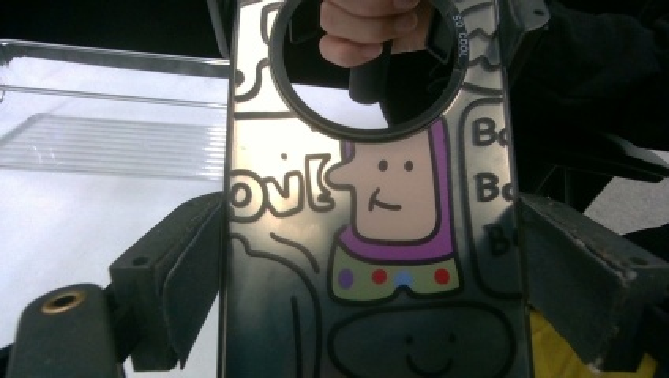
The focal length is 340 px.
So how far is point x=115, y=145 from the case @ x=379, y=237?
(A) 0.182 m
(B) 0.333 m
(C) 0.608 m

B

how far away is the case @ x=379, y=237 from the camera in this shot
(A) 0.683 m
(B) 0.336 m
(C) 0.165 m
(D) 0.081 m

D

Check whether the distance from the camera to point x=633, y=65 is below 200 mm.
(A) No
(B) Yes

A

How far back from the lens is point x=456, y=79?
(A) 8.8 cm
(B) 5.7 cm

A

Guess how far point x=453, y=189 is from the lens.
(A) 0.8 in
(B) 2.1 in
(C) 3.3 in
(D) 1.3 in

C

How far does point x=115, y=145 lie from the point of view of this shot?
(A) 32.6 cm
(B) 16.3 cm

A

